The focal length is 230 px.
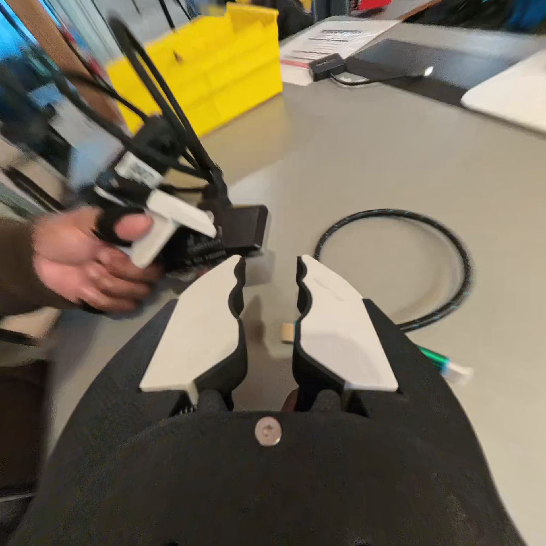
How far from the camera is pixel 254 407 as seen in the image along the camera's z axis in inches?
6.84

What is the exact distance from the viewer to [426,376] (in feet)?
0.21

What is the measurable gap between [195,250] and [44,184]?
3.19 meters

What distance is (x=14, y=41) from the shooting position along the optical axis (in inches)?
115.93

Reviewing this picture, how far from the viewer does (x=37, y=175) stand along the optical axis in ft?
7.52

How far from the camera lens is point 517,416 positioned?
5.31 inches

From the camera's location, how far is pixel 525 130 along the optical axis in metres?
0.25

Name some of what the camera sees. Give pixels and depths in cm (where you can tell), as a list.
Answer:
- beige tabletop (369, 153): 29.2 cm
- coiled black cable (437, 224)

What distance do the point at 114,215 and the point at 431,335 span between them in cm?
25.1

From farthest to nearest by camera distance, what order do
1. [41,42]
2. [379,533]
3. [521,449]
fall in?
[41,42], [521,449], [379,533]

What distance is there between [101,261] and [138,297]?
4.4 cm

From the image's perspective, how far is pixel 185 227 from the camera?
0.18 meters

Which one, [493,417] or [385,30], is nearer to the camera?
[493,417]

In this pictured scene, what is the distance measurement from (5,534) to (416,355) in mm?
287

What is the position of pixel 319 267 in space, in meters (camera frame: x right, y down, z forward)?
(0.023, -0.003, 0.114)

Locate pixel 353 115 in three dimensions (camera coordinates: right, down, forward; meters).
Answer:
(0.121, -0.239, 0.347)

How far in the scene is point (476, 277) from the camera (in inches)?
7.15

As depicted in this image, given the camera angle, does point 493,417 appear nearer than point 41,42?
Yes
